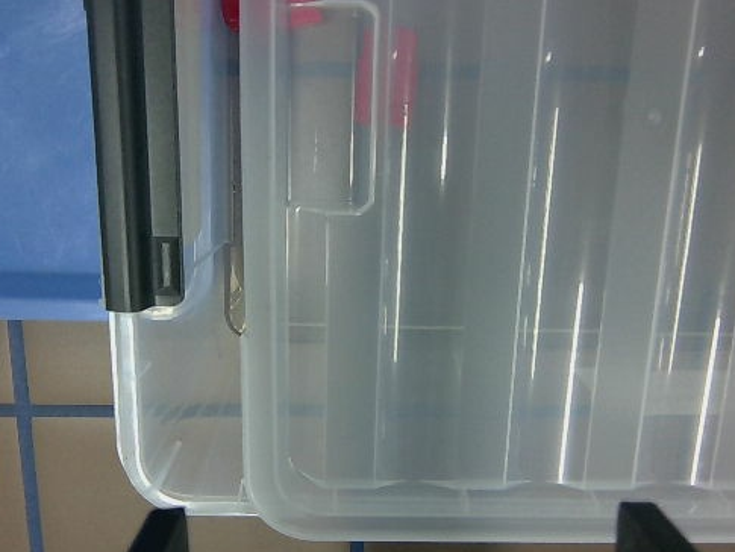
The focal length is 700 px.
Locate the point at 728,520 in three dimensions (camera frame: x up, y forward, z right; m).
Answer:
(-0.108, 0.315, 0.158)

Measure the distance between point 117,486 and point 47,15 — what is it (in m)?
0.33

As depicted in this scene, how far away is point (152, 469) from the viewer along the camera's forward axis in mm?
324

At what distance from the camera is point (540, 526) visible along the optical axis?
0.32m

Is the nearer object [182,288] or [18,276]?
[182,288]

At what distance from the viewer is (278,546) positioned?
1.760 feet

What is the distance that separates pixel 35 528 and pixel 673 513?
442 mm

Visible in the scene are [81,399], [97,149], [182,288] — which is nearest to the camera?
[97,149]

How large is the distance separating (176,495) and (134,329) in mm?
81

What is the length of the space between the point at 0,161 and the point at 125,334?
0.22 m

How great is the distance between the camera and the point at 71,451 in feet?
1.66

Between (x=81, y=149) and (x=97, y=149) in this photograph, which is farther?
(x=81, y=149)

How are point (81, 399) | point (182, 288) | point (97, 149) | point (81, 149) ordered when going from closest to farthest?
point (97, 149)
point (182, 288)
point (81, 149)
point (81, 399)

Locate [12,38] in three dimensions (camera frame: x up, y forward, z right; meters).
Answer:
(0.147, 0.427, -0.220)

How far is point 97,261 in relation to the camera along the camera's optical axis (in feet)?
1.53

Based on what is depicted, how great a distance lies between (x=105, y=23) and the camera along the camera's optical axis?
26.8 cm

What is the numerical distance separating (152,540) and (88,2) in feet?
0.72

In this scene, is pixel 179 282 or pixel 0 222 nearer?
pixel 179 282

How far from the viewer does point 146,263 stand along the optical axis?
0.30 meters

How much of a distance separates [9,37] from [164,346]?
23.5 centimetres

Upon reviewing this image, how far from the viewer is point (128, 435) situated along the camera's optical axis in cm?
31.8

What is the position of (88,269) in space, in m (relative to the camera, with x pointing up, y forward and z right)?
(0.005, 0.467, -0.188)

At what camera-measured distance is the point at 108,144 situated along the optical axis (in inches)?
11.00
